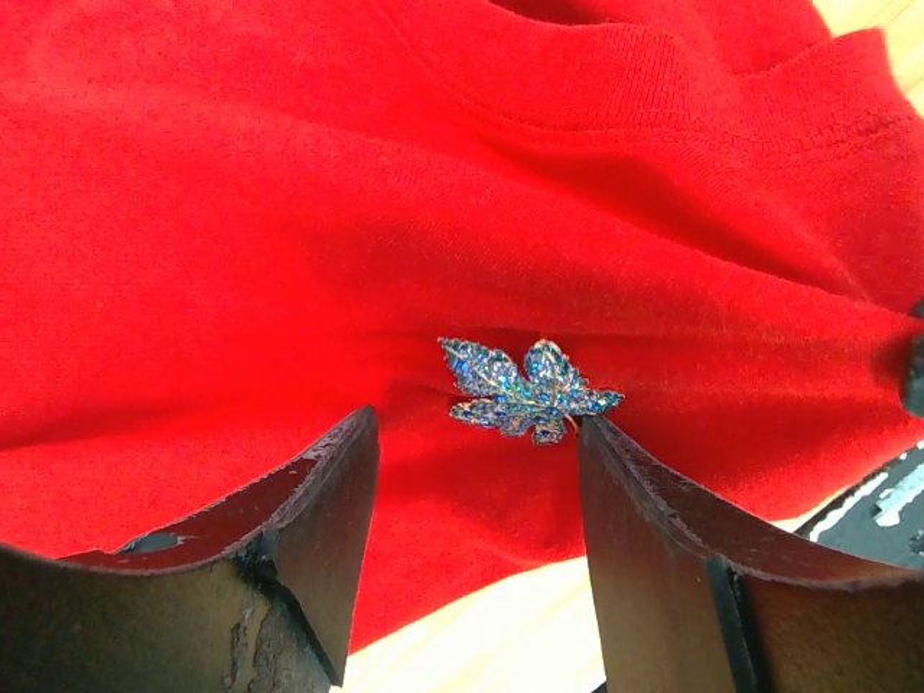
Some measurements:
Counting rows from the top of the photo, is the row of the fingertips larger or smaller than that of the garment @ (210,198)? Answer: The row number is larger for the fingertips.
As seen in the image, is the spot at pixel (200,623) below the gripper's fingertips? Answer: Yes.
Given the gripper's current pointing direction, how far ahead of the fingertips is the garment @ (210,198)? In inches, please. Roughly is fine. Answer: 2 inches from the fingertips.
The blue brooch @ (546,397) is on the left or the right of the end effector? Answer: Easy: right.
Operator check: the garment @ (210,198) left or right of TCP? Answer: My answer: left.
